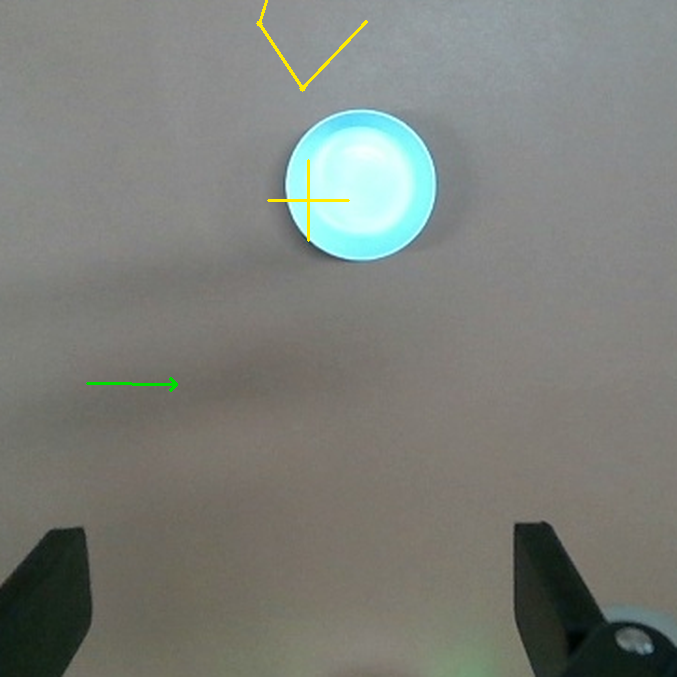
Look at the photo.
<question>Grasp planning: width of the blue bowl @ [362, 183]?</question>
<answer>That'd be about 12.5 cm.</answer>
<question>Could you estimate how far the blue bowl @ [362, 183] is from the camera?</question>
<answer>It's roughly 60.9 cm from the lens.</answer>
